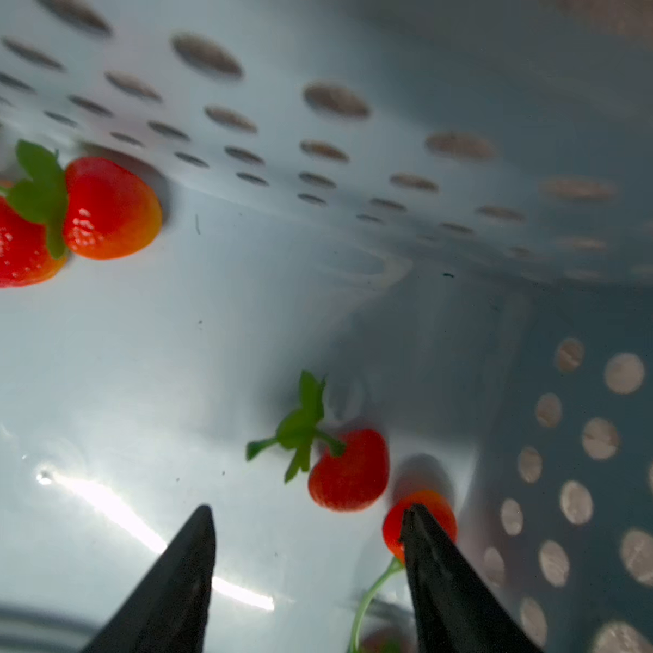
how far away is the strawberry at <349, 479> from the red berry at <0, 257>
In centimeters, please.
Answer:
11.2cm
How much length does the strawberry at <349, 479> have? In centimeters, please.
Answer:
2.8cm
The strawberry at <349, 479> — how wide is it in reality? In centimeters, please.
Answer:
1.8cm
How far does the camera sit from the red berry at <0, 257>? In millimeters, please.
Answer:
93mm
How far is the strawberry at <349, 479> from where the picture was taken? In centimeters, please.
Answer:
11.6cm
